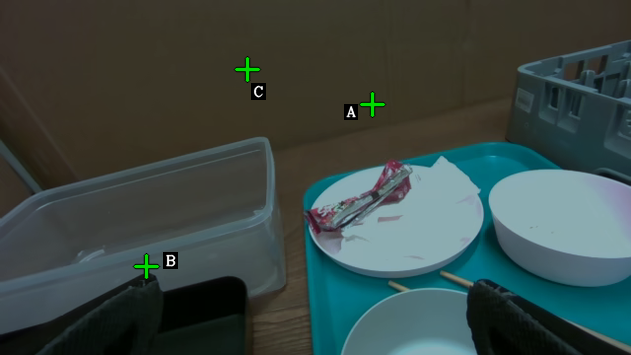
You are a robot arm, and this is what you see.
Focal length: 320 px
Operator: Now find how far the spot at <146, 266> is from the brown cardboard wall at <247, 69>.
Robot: 39.0 centimeters
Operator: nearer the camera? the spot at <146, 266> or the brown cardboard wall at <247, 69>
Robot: the spot at <146, 266>
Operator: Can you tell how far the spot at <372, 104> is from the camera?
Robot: 59.5 centimeters
